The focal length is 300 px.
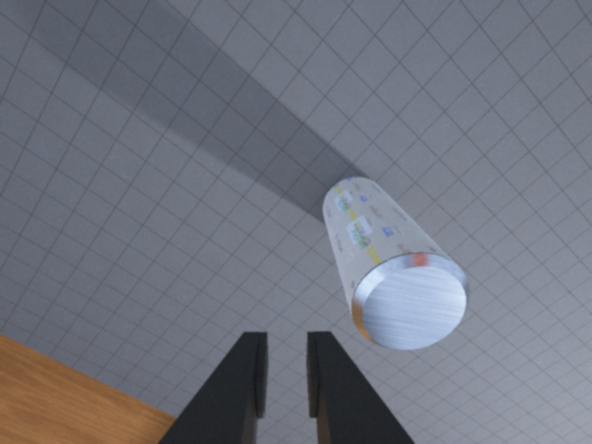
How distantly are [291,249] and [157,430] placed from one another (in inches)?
18.13

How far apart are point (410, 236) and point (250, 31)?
0.17 m

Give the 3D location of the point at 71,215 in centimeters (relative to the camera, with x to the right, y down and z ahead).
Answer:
(-19.0, -0.6, 25.1)

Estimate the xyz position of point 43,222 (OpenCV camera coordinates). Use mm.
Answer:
(-215, 0, 254)

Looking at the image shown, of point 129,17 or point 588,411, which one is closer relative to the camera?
point 129,17

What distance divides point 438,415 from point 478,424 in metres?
0.06

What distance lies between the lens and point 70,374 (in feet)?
1.56

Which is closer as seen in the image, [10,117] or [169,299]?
[10,117]

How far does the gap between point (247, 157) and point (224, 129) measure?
0.03 meters

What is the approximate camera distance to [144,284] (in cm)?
28.0

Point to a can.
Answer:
(391,269)

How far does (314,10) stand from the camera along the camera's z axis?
19.8cm

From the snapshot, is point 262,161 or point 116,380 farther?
point 116,380

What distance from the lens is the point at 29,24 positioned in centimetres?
19.8

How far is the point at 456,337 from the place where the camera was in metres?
0.31

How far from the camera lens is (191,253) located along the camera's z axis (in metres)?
0.27

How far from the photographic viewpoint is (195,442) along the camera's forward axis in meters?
0.06

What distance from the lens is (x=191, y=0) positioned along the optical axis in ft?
0.64
